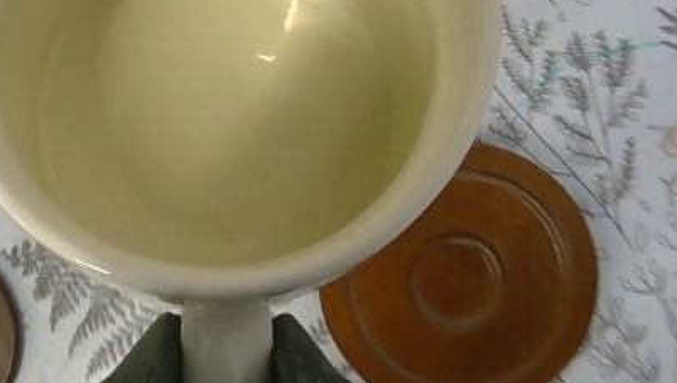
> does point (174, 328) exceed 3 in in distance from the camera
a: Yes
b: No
a
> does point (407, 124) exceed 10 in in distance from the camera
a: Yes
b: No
b
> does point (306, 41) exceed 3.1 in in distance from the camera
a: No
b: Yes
b
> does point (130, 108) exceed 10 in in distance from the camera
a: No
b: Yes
a
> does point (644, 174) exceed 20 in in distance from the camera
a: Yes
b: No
b
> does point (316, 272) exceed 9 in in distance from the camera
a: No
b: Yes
a
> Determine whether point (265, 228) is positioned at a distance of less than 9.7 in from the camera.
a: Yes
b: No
a
